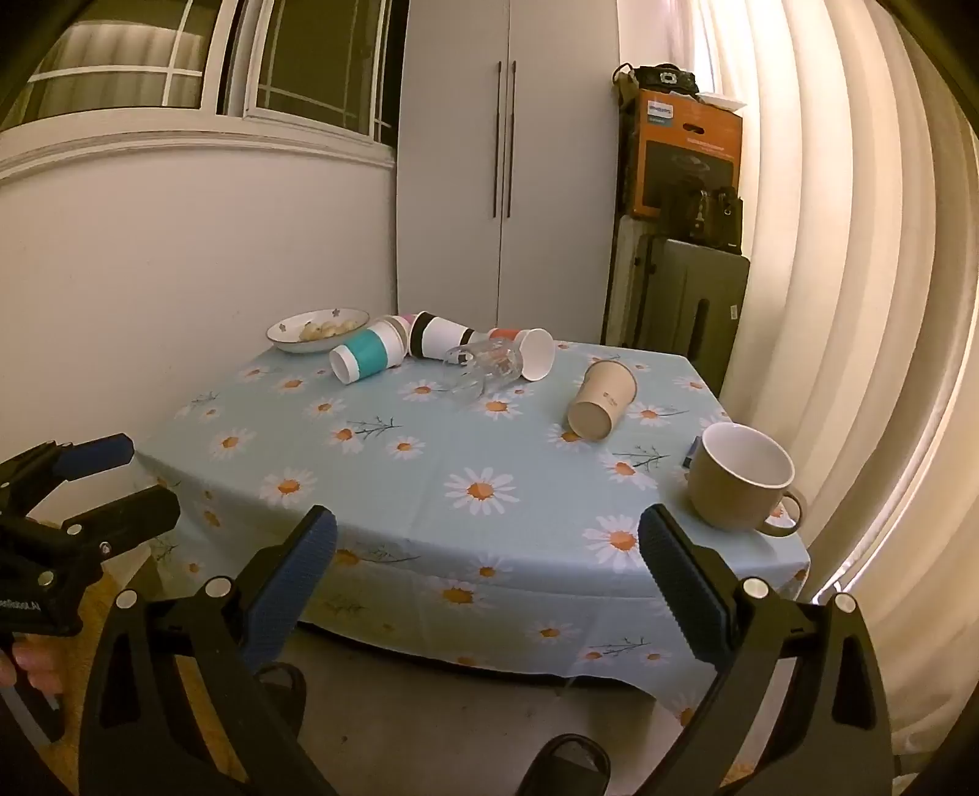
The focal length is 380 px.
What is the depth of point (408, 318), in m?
0.588
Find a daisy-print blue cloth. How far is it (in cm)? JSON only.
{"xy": [491, 548], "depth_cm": 27.6}
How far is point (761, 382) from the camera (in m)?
0.987
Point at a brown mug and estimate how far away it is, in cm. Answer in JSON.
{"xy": [725, 471], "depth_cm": 25.0}
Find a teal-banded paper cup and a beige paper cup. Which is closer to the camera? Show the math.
Teal-banded paper cup: at (375, 349), depth ≈ 50.6 cm
Beige paper cup: at (610, 388), depth ≈ 40.0 cm
Comparison: 40.0 < 50.6
Answer: beige paper cup
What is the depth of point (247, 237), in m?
0.775
